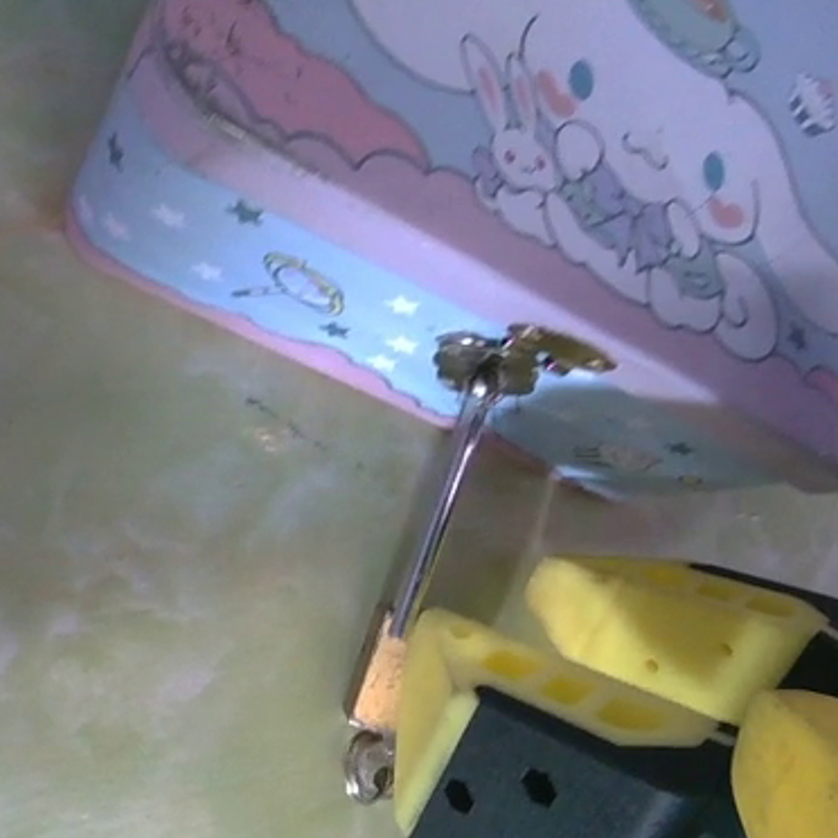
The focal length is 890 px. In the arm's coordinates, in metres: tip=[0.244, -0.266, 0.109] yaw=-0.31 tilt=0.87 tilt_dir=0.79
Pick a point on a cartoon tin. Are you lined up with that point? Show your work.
Cartoon tin: at (559, 88)
Where the gripper would land if lowered vertically: (99, 648)
Gap right in the picture ≈ 0.055 m
Gap up in the picture ≈ 0.098 m
Picture right, in the arm's axes = (cos(yaw), sin(yaw)) = (cos(-0.31), sin(-0.31)) = (0.952, -0.305)
Picture up, in the arm's axes = (-sin(yaw), cos(yaw)) = (0.305, 0.952)
Move = gap right * picture right + gap up * picture up = 0.055 * (0.952, -0.305) + 0.098 * (0.305, 0.952) = (0.082, 0.077) m
New position = tip + move = (0.244, -0.266) + (0.082, 0.077) = (0.326, -0.189) m
Distance to move = sqrt(0.082^2 + 0.077^2) = 0.112 m
Lined up (within 0.02 m)? 0.112 >= 0.02, so no
